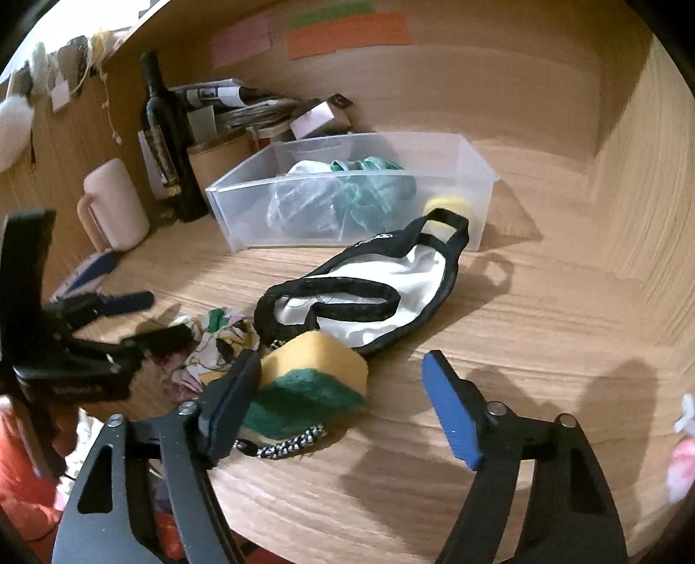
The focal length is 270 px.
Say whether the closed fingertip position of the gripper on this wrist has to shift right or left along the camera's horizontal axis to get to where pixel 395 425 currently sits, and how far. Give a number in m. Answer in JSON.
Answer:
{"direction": "right", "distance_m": 0.027}

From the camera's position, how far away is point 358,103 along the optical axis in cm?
36.0

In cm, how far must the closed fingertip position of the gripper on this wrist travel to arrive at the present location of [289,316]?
4.0

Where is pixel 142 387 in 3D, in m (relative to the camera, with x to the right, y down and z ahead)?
(-0.152, 0.076, 0.154)

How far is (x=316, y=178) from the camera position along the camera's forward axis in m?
0.196

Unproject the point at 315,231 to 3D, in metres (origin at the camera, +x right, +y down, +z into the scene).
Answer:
(-0.023, -0.052, 0.238)

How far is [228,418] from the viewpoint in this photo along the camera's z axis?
0.238ft

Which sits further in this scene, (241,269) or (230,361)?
(241,269)

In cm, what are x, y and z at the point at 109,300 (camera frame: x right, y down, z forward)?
(-19.4, 1.0, 16.4)

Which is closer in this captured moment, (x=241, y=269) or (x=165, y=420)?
(x=165, y=420)

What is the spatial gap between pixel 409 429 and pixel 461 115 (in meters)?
0.416

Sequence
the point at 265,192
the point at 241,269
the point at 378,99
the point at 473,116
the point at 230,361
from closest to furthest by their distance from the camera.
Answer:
the point at 230,361 < the point at 265,192 < the point at 241,269 < the point at 473,116 < the point at 378,99

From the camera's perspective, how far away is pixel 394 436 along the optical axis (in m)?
0.119

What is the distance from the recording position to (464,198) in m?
0.183

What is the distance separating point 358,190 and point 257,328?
0.126m

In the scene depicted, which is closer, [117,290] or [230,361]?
[230,361]

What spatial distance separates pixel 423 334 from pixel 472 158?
18.1 centimetres

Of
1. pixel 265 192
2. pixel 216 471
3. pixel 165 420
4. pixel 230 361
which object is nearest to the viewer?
pixel 165 420

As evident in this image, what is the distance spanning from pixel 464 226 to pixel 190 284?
0.248 m

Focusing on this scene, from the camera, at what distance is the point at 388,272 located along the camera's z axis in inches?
6.40

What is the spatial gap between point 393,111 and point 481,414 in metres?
0.430

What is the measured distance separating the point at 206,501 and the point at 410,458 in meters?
0.100

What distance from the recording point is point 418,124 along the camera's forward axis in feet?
1.161

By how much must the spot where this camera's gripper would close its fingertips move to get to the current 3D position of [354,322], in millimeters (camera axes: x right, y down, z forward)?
(6, -18, 17)

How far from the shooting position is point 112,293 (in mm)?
260

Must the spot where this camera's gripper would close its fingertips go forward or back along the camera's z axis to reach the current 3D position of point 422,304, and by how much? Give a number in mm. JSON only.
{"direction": "forward", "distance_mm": 30}

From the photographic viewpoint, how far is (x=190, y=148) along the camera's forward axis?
0.900 ft
